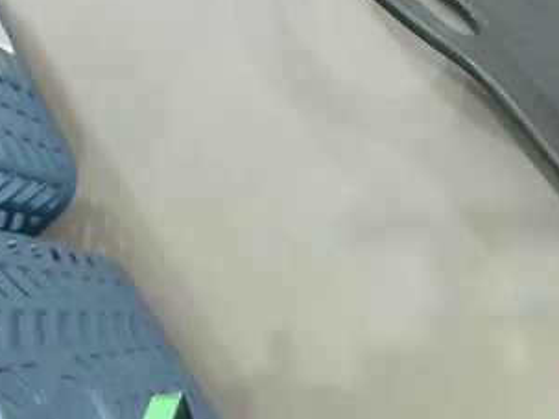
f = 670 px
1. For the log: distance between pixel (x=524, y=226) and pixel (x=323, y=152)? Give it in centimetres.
8.1 centimetres
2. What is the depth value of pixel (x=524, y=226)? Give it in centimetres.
23.3 centimetres
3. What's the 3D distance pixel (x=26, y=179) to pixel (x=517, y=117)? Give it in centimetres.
18.1 centimetres
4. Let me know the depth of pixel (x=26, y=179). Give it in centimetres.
24.7 centimetres
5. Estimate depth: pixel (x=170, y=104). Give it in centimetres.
27.7 centimetres
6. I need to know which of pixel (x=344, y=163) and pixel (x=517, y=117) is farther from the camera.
pixel (x=344, y=163)
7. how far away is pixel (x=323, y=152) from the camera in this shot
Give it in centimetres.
25.7 centimetres
